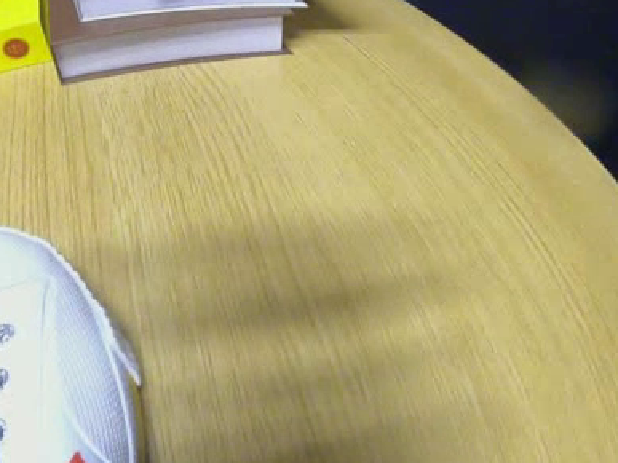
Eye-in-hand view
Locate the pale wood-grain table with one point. x=398, y=334
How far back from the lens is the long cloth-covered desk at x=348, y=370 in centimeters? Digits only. not visible
